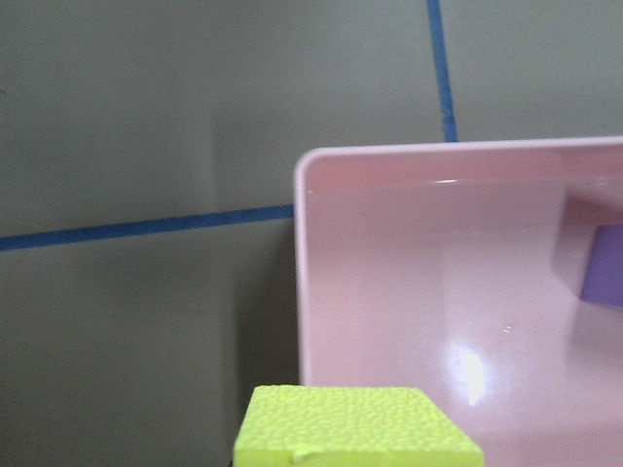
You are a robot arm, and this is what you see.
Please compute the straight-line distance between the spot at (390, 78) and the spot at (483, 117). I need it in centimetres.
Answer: 7.8
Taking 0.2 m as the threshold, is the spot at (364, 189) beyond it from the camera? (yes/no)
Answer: yes
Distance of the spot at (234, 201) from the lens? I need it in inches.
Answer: 13.1
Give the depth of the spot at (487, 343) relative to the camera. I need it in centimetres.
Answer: 34.4
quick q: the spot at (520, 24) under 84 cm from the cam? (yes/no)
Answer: yes
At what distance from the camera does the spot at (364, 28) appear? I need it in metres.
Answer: 0.345
